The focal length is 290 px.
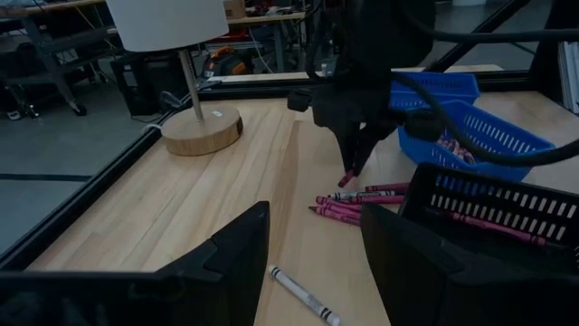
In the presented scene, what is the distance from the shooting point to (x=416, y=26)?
0.219 meters

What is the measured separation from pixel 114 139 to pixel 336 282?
2793mm

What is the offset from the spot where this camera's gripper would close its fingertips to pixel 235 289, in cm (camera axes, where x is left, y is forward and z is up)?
(2.2, -4.7, -0.7)

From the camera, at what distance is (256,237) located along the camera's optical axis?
3.14 inches

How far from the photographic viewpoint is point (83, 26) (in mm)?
3176

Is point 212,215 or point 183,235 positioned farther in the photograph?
point 212,215

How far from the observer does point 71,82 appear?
3.428 m

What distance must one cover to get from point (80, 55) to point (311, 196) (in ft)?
13.001

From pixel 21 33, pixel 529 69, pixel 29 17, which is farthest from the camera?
pixel 21 33

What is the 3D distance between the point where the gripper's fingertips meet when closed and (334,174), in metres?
0.300

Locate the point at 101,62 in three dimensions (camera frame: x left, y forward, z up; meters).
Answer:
(2.395, 3.665, 1.306)

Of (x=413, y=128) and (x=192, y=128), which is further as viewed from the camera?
(x=192, y=128)

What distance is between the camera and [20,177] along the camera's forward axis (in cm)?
212.8

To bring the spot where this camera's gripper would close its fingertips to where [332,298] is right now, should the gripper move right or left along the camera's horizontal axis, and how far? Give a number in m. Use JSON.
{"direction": "right", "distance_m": 0.026}

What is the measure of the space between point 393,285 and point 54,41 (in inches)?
153.59

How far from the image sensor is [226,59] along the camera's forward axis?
2223 millimetres

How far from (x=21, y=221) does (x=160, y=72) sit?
1589 millimetres

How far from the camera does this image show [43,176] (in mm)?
2111

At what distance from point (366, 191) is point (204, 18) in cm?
31.5

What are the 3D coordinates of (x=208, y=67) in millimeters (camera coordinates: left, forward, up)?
(637, 2245, 753)

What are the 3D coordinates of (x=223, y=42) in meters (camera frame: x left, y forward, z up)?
(0.682, 2.951, 1.246)

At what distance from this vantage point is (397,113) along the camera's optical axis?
308 mm

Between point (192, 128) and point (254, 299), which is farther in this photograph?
point (192, 128)

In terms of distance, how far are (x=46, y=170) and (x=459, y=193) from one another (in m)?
2.743

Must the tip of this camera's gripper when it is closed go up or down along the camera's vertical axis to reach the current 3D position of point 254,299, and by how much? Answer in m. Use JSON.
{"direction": "down", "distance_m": 0.018}

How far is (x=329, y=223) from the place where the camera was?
0.330 metres

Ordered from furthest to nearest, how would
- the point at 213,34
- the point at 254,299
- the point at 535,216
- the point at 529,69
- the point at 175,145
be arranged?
the point at 529,69
the point at 175,145
the point at 213,34
the point at 535,216
the point at 254,299
